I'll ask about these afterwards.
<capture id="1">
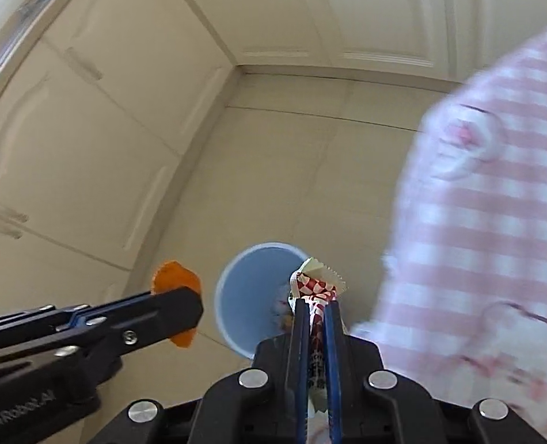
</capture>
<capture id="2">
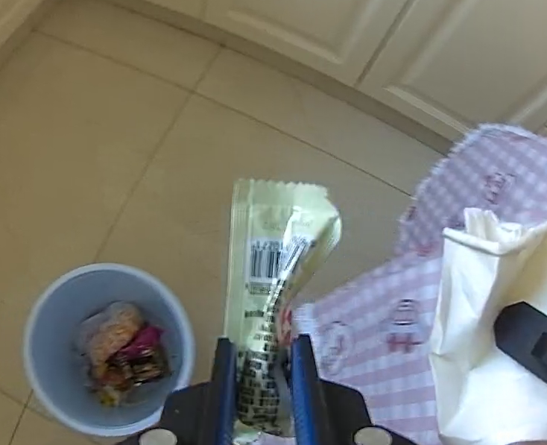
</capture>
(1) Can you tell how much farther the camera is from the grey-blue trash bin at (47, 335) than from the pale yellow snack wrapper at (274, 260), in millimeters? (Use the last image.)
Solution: 497
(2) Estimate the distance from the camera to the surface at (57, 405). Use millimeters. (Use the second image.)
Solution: 559
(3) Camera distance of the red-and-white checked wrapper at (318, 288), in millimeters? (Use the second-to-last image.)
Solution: 134
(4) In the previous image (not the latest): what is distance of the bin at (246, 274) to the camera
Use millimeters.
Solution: 804
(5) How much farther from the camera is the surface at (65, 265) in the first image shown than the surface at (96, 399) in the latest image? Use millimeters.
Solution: 157
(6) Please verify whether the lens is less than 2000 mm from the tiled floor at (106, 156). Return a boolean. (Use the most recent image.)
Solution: true
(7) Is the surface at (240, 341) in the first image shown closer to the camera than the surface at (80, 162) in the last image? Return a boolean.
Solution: true
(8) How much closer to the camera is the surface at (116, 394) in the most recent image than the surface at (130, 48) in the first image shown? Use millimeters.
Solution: 134
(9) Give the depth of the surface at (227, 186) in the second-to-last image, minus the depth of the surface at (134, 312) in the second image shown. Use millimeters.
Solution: 418
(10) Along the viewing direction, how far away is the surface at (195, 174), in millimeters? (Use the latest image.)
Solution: 986
